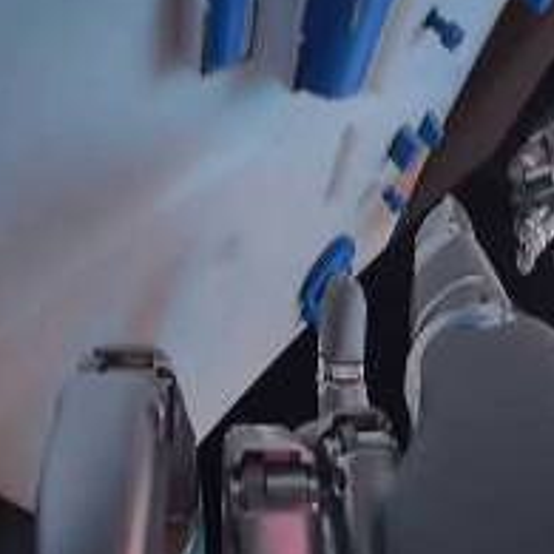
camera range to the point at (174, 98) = 12.8 centimetres
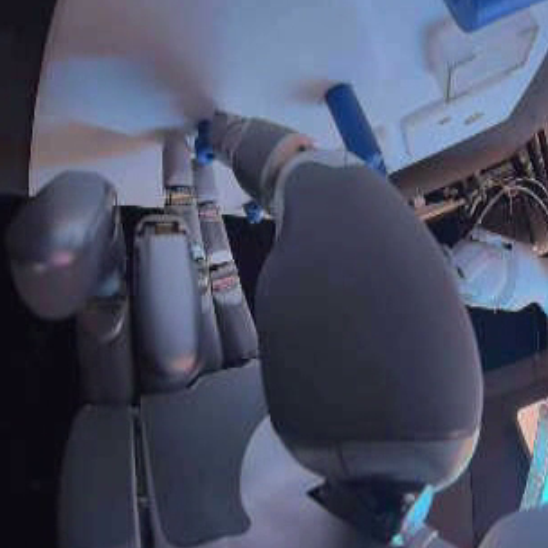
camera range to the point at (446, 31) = 8.7 centimetres
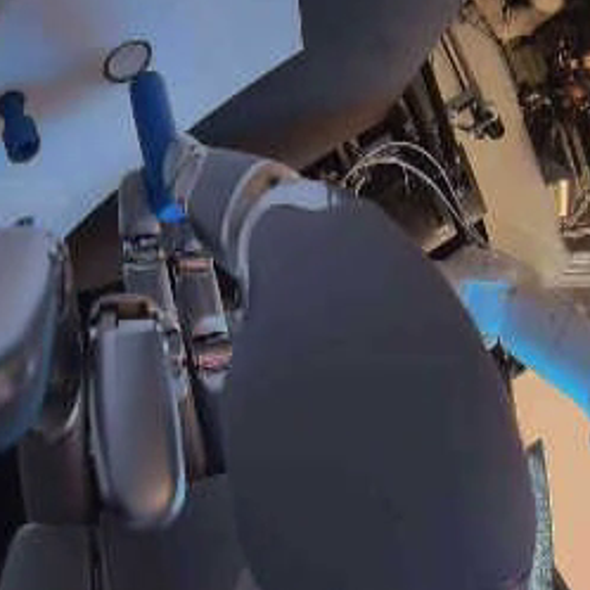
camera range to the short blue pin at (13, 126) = 7.8 centimetres
